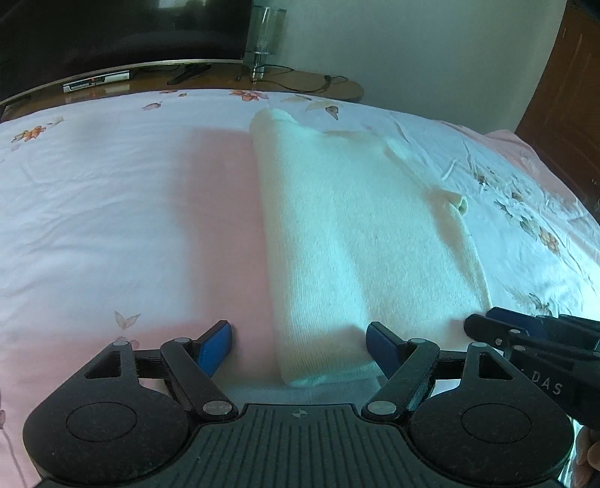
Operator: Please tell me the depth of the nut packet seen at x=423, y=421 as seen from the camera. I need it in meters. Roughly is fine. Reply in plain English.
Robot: I can't spot any nut packet.
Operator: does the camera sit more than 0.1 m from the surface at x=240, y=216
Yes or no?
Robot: Yes.
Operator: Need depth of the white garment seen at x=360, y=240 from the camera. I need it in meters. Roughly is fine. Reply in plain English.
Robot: The camera is 0.19 m from the white garment seen at x=360, y=240.
